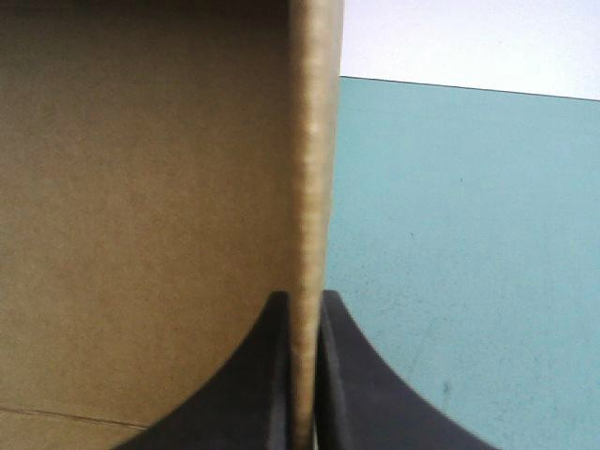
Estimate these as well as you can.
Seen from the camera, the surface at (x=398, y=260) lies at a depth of 459 millimeters.
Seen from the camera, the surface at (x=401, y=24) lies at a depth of 588 millimeters.
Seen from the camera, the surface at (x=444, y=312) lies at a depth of 429 millimeters.
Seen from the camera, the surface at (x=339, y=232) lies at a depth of 479 millimeters.
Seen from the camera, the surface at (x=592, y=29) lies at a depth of 559 millimeters.
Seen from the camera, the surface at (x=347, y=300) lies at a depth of 440 millimeters.
